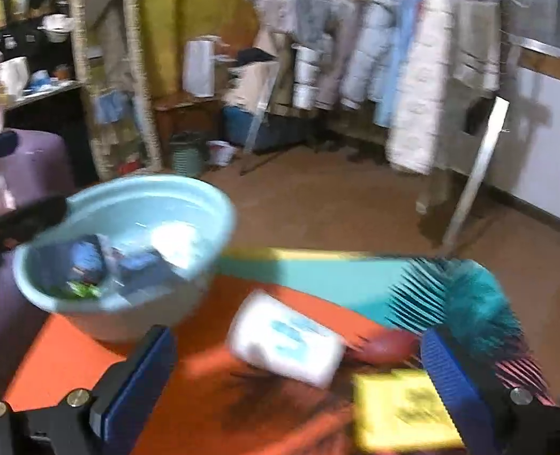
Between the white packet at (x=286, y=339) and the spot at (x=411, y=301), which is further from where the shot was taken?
the spot at (x=411, y=301)
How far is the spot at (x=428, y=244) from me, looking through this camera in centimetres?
139.5 centimeters
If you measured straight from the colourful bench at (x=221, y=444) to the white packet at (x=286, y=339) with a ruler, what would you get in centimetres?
11.0 centimeters
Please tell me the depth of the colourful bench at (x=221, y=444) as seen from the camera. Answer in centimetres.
23.1 centimeters
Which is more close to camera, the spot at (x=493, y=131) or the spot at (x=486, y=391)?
the spot at (x=486, y=391)
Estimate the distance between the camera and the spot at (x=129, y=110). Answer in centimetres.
191.0 centimeters
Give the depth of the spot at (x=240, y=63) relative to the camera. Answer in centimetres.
227.4 centimeters
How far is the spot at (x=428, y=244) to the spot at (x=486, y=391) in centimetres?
146.9 centimeters
